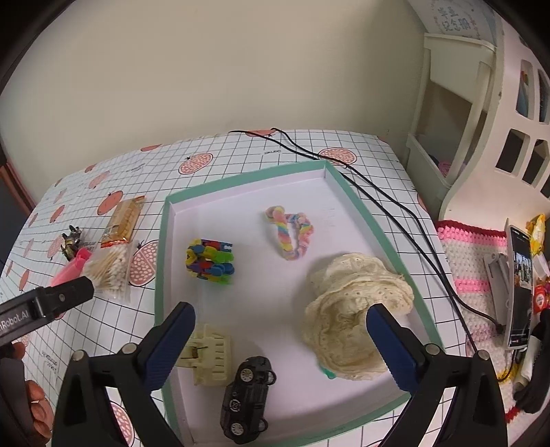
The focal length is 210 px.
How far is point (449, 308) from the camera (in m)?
0.167
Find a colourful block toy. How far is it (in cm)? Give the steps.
Pixel: (209, 260)
Edge pixels: (186, 257), (232, 264)
Apparent size = sqrt((232 - 186)**2 + (264 - 257)**2) = 47 px
Real size ~ 4.5 cm
Depth = focal length * real size / apparent size = 210 * 4.5 / 47 = 20.1 cm
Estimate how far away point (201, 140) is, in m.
0.410
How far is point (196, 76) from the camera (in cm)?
33.9
